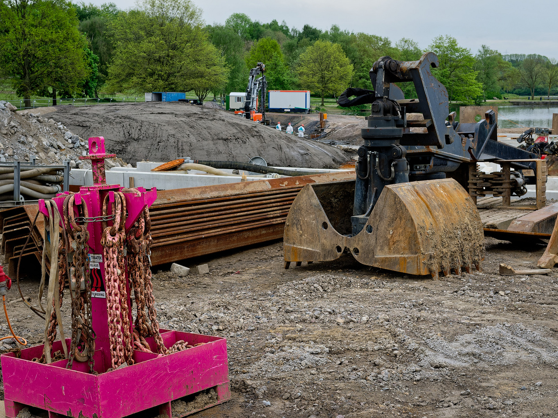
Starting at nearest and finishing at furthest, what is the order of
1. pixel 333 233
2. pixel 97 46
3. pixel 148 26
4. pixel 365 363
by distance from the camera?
1. pixel 365 363
2. pixel 333 233
3. pixel 148 26
4. pixel 97 46

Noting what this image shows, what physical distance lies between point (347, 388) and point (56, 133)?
923 inches

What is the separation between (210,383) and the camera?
15.0 ft

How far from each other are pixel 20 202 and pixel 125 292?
12.1m

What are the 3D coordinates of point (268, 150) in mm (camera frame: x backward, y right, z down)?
(-33164, -504, -2961)

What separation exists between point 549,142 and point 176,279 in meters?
14.9

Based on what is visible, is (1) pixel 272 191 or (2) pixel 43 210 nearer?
(2) pixel 43 210

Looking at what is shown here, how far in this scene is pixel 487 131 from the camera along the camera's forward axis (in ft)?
39.4

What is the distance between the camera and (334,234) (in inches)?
321

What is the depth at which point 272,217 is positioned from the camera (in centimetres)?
1167

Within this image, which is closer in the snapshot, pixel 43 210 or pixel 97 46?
pixel 43 210

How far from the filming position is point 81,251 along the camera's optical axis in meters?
4.44

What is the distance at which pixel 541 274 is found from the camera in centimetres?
813

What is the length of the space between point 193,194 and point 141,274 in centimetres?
577

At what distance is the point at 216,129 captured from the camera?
3441 centimetres

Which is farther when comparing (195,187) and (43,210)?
(195,187)

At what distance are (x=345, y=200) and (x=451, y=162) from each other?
2.60m

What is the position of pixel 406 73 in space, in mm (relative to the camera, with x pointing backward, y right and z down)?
(-8809, 1717, -1832)

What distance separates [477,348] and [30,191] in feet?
42.8

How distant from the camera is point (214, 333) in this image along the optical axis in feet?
20.3

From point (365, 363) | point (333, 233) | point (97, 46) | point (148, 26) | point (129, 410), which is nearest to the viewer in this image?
point (129, 410)

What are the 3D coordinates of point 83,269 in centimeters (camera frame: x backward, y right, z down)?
(-446, -131, 40)

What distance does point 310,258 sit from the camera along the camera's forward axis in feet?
27.8
